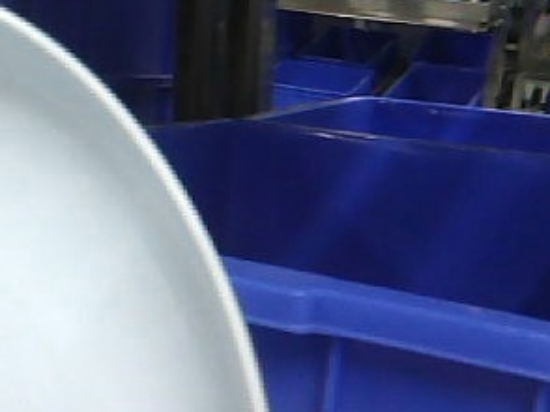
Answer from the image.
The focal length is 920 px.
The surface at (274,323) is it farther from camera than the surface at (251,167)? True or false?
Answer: false
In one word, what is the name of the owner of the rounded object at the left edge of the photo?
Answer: Indeterminable.
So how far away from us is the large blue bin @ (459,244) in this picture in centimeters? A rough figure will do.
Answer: 77
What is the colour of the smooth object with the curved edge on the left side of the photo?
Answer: The object with the curved edge is white with a slightly bluish tint.
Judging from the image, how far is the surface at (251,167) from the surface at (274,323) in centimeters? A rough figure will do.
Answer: 52
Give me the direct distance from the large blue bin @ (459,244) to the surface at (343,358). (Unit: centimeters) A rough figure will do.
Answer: 47
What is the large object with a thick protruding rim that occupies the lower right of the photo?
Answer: A plastic storage bin.
